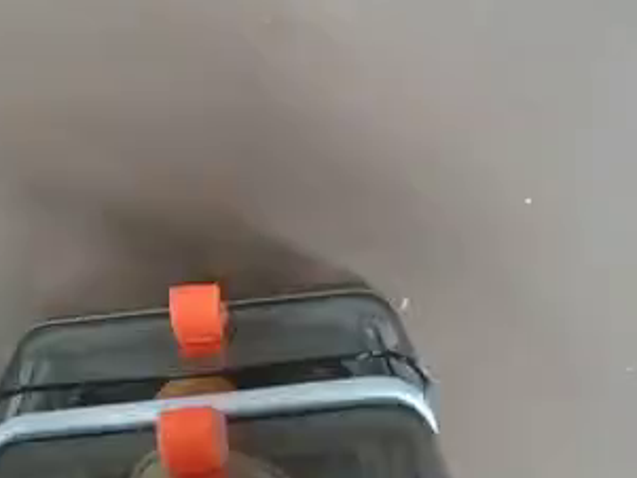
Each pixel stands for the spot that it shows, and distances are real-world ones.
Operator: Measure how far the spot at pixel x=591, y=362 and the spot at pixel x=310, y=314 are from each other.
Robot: Close to 11 centimetres.
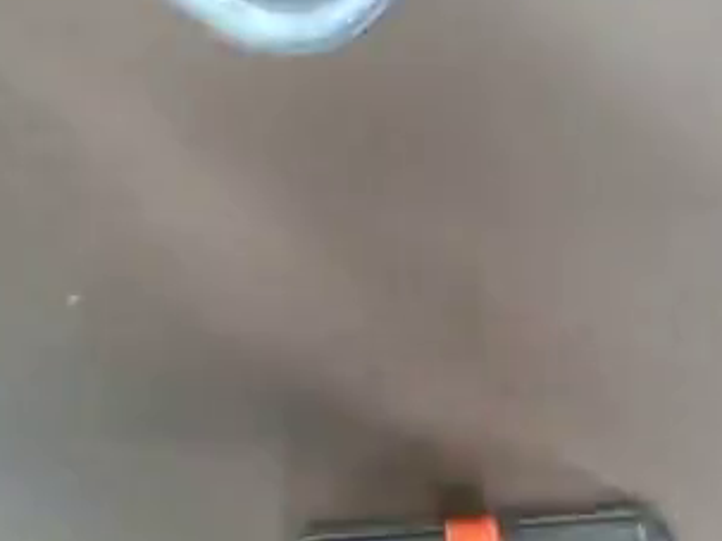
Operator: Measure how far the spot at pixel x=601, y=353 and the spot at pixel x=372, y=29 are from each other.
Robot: Close to 11 centimetres.
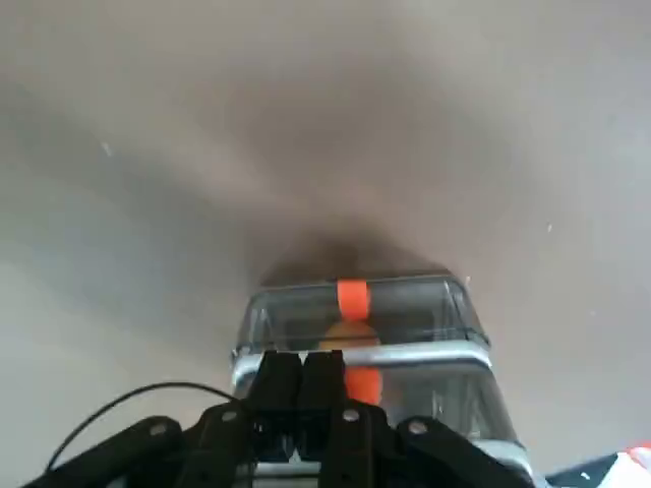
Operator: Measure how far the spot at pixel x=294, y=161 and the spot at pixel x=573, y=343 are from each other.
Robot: Close to 22 centimetres.
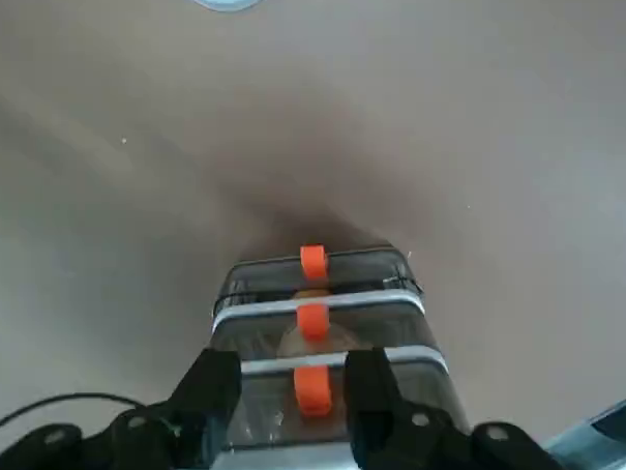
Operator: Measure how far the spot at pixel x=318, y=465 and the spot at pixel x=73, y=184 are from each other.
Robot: Close to 23 centimetres.
